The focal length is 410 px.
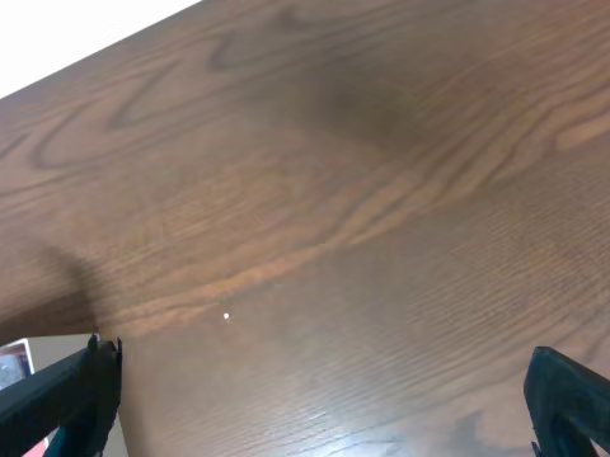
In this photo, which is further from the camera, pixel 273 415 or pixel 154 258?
pixel 154 258

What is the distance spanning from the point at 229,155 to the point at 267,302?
164 mm

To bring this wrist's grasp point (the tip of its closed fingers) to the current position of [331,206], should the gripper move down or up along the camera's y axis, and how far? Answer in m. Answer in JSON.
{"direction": "up", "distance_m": 0.057}

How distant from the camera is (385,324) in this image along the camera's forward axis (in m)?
0.38

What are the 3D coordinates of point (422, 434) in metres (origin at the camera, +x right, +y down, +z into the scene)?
(0.104, 0.182, 0.359)

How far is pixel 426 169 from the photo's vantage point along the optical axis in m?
0.41

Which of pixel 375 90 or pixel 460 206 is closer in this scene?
pixel 460 206

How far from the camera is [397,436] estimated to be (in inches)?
14.27

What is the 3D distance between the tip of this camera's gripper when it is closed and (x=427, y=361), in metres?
0.31

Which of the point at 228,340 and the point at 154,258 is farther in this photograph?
the point at 154,258

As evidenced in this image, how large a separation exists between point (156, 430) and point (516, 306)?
0.36 m

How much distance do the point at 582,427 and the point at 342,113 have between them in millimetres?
395

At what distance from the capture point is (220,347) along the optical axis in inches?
16.06

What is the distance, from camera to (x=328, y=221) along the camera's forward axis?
414 millimetres

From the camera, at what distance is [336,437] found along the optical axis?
37.2 cm

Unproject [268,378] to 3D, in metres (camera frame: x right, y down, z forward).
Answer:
(-0.034, 0.143, 0.393)

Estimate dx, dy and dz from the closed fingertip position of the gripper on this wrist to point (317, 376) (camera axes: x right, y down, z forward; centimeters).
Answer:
(0.8, 10.4, 29.1)

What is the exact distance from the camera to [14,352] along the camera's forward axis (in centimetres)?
34.6

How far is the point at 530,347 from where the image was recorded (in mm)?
356

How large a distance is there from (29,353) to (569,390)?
38.8 centimetres

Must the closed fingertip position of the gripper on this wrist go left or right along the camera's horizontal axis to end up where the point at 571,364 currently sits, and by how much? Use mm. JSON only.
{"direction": "right", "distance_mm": 49}

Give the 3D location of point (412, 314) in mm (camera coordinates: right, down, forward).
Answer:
(100, 80, 381)

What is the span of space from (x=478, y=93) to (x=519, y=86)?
4.0cm

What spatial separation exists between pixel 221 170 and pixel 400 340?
253mm

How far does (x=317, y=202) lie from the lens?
1.380 feet
